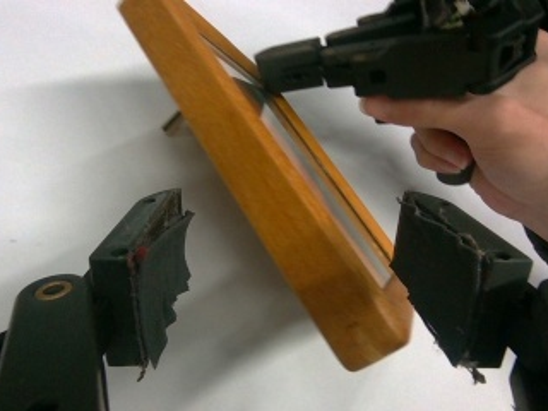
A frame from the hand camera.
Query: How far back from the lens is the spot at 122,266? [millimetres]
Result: 68 millimetres
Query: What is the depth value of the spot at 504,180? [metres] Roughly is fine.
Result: 0.20 metres
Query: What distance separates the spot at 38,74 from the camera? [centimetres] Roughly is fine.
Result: 20 centimetres
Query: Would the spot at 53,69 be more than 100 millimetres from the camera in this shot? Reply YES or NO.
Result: YES
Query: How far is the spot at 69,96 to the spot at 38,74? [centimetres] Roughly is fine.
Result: 2 centimetres
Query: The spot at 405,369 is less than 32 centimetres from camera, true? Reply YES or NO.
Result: YES
